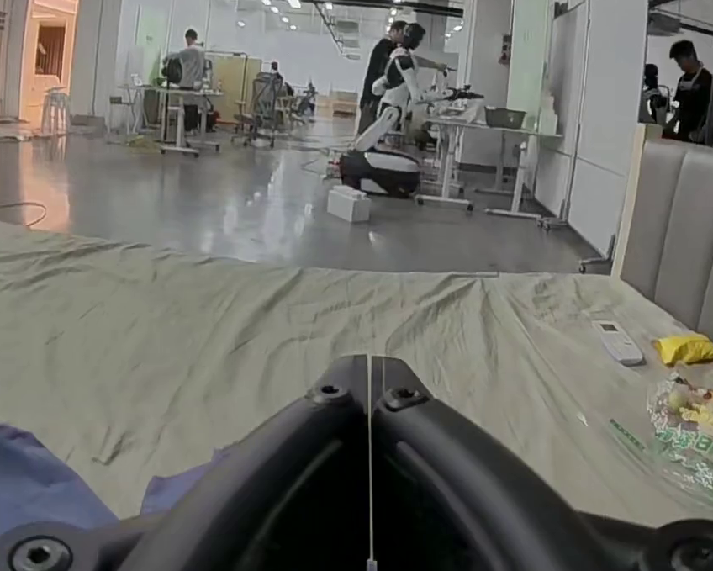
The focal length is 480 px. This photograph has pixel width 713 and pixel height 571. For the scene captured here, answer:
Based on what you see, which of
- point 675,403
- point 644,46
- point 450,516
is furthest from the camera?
point 644,46

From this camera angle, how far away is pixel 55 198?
3031 millimetres

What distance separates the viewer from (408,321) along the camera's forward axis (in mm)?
838

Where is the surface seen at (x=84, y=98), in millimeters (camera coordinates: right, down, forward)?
(-4062, -2500, 5915)

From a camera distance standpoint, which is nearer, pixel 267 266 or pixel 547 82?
pixel 267 266

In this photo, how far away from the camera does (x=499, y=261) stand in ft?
8.862

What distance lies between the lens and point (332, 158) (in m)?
5.609

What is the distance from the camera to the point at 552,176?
368.6 centimetres

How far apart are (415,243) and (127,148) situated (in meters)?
4.084

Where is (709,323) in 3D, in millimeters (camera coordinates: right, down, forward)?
(643, 111, 738)

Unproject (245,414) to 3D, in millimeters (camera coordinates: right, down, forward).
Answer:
(-132, 159, 565)

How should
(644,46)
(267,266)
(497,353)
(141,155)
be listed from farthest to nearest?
(141,155) → (644,46) → (267,266) → (497,353)

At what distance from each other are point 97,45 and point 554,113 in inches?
246.27

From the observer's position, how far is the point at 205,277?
3.041ft

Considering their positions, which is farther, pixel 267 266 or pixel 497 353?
pixel 267 266

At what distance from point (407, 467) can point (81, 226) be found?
2.999 meters

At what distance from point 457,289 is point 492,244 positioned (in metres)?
2.200

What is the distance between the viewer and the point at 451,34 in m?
6.102

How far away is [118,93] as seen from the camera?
19.482 feet

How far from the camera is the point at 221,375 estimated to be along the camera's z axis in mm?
633

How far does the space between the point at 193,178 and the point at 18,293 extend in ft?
12.074

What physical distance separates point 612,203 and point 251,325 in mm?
2512

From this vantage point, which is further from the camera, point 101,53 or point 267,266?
point 101,53
